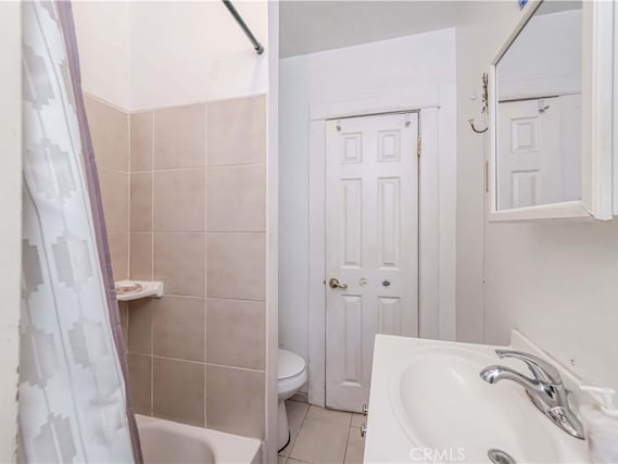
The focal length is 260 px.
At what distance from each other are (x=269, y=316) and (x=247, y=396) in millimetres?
338

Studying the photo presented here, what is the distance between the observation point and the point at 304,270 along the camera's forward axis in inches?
71.7

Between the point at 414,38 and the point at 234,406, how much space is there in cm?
221

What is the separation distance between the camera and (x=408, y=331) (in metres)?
1.62

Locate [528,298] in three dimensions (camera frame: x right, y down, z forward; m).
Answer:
(0.68, 0.20, 0.78)

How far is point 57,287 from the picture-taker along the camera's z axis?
38 cm

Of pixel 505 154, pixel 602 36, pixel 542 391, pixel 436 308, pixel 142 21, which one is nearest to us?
pixel 602 36

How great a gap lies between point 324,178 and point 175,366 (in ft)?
4.29

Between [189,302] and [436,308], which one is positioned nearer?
[189,302]

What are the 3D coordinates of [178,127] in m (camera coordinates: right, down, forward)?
(-0.57, -0.46, 1.20)

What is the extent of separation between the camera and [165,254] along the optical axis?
1.21 metres

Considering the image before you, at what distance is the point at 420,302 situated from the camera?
1592mm

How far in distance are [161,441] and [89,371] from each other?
1.09m

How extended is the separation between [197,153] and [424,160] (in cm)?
127

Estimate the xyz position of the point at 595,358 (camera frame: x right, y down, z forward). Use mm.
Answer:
(589, 258, 512)

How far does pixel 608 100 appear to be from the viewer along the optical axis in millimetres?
382

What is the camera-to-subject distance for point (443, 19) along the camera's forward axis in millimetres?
1482

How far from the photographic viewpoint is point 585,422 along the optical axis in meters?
0.38

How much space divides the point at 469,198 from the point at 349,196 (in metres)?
0.70

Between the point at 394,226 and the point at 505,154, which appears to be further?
the point at 394,226

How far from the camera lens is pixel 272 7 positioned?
3.59 feet

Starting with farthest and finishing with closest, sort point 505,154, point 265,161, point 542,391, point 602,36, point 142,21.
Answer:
point 142,21, point 265,161, point 505,154, point 542,391, point 602,36

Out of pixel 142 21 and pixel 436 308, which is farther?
pixel 436 308
